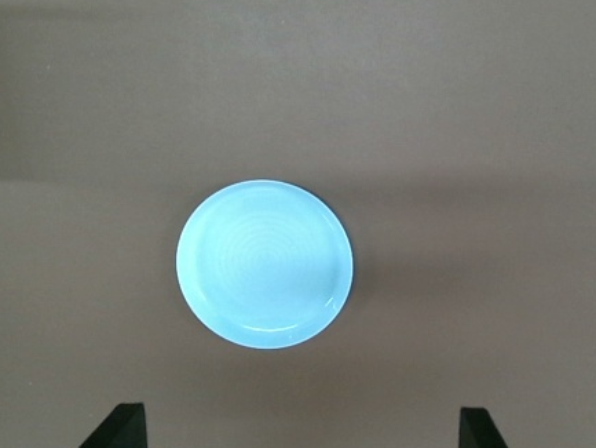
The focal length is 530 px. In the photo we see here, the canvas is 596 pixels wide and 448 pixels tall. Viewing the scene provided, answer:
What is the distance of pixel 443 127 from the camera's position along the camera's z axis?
53.5cm

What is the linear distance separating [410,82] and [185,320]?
0.353m

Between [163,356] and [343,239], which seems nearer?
[343,239]

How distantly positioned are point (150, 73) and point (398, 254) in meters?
0.315

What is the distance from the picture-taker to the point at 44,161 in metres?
0.577

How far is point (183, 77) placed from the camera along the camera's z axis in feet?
1.792

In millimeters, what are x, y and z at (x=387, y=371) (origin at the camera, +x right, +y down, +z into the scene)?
(102, 167, 598)

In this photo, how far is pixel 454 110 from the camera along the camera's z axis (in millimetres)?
530

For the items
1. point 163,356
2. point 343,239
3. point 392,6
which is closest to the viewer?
point 392,6

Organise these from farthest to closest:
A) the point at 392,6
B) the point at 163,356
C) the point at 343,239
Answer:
the point at 163,356
the point at 343,239
the point at 392,6

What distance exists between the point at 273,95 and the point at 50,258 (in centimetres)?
30.0

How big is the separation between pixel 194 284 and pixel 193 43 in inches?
9.81

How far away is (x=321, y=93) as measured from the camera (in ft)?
1.765

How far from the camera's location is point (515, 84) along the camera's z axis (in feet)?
1.705

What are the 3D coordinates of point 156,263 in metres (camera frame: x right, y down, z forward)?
(-0.152, 0.043, 0.592)

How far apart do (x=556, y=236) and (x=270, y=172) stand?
313 millimetres

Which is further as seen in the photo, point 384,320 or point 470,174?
point 384,320

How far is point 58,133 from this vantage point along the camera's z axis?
22.39 inches

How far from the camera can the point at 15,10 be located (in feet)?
1.790

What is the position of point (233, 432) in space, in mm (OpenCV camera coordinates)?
(-75, 243, 629)

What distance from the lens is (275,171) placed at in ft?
1.834

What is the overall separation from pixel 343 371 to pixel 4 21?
1.652 ft

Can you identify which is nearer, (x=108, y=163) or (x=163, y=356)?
(x=108, y=163)
